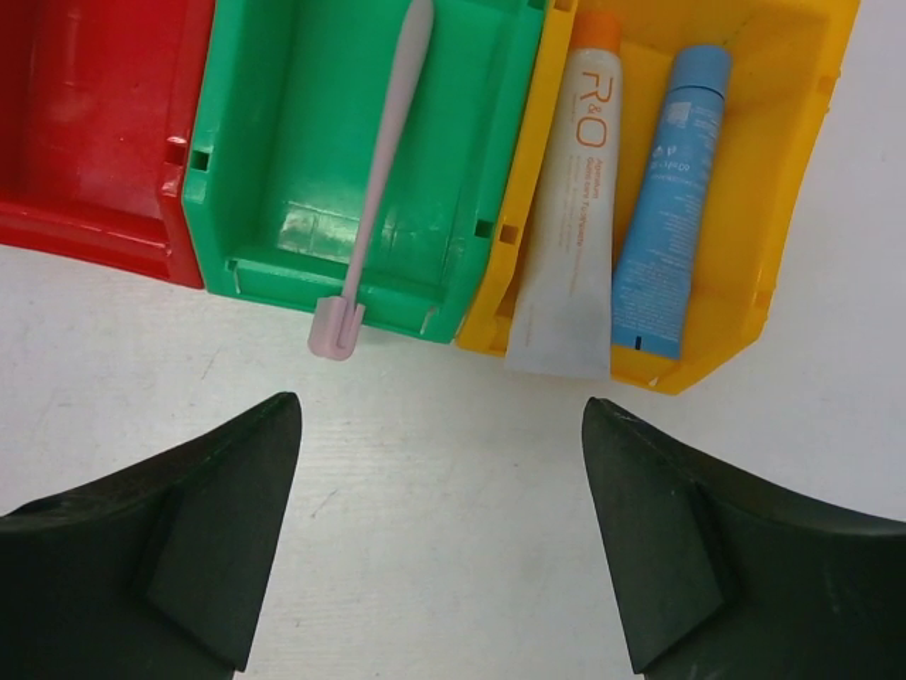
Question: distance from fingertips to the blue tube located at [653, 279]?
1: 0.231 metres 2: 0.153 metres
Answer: 2

